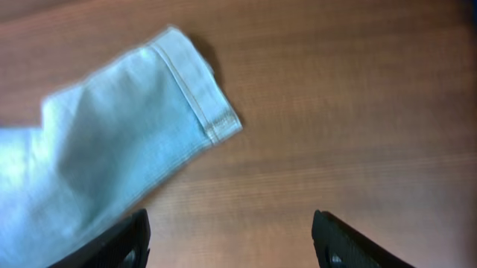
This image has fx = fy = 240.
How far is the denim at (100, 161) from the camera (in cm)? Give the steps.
Actual size ≈ 13.9 cm
Opposite edges: (54, 94), (131, 205)
Size in pixels = √((131 − 54)² + (205 − 94)²) = 135 px
Distance from the camera = focal length × actual size ÷ size in pixels = 240 × 13.9 ÷ 135 = 24.7 cm
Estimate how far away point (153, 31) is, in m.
0.260
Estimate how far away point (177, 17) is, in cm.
25.9
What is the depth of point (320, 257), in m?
0.088
